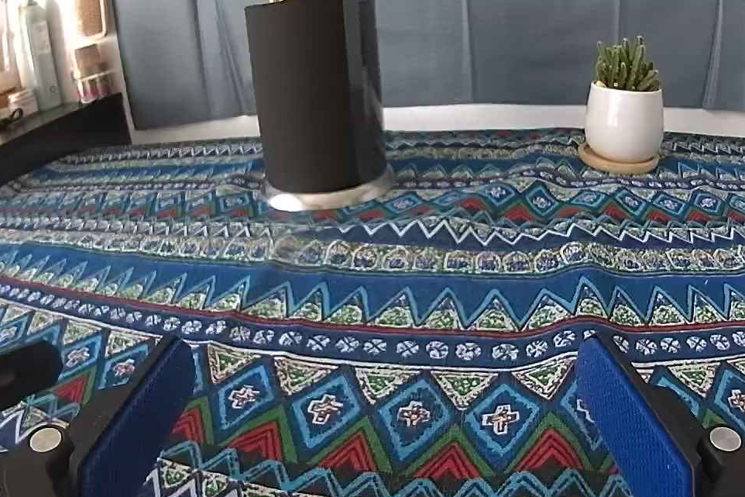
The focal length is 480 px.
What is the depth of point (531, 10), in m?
0.56
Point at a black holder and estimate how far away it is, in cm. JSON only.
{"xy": [313, 47], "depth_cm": 33.6}
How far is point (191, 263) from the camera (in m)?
0.31
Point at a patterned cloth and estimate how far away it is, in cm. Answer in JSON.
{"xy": [386, 495], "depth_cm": 14.3}
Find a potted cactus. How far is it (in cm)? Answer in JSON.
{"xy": [627, 100], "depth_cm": 37.4}
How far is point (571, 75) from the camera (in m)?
0.59
